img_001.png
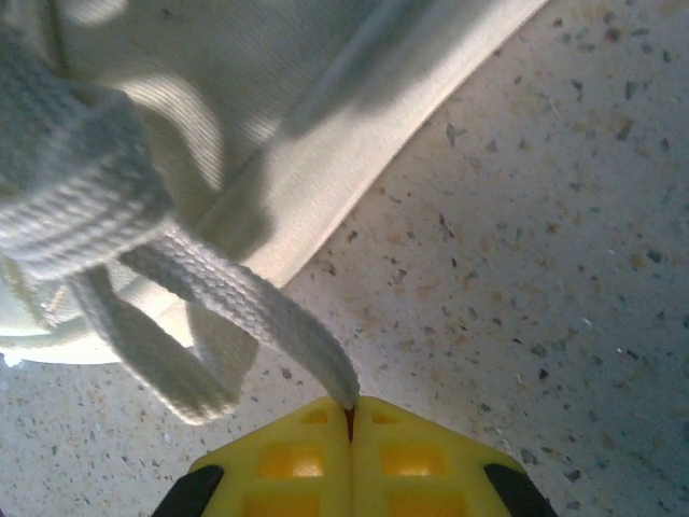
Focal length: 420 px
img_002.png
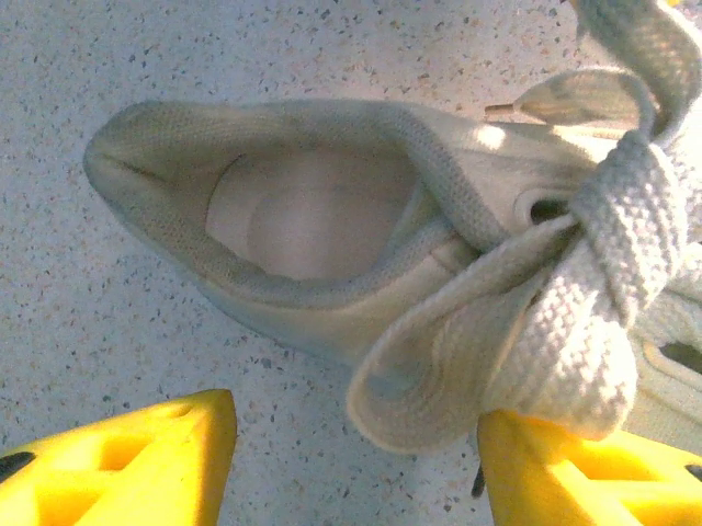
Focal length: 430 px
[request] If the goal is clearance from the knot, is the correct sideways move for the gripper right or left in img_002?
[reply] Left
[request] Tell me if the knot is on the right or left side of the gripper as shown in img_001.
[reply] Left
